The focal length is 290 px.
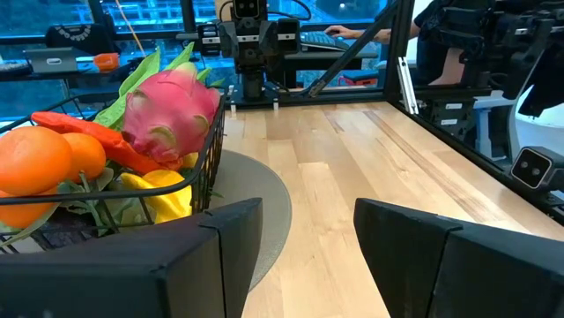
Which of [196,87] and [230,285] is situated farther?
[196,87]

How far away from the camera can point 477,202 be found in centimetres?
36.7

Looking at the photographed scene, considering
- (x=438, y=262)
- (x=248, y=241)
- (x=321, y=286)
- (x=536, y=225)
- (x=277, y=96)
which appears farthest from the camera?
(x=277, y=96)

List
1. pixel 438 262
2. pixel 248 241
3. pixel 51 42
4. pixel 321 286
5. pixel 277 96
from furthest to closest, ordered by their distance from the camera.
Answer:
pixel 51 42, pixel 277 96, pixel 321 286, pixel 248 241, pixel 438 262

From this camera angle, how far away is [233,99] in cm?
75.9

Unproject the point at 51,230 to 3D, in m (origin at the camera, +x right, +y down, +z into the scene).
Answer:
(-0.183, 0.054, 0.221)

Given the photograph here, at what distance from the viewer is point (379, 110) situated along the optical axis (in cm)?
71.4

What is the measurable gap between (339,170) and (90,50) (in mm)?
3377

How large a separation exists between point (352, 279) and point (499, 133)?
2.841ft

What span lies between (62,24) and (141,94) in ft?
12.739

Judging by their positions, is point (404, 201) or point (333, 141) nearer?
point (404, 201)

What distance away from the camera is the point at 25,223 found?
0.199 meters

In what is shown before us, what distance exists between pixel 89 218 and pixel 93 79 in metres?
2.101

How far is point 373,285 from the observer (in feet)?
0.848

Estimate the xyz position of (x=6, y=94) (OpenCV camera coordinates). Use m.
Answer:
(-2.844, -0.680, 2.891)

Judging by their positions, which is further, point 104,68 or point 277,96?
point 104,68

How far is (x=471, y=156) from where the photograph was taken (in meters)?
0.485

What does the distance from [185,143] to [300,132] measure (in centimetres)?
35.3

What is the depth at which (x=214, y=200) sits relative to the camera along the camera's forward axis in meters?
0.377

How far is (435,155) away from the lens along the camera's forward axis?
1.614ft

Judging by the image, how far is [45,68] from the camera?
1676 millimetres

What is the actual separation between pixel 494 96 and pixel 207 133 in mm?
880

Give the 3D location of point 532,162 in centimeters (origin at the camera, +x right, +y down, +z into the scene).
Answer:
(33.1, 0.1, 37.6)
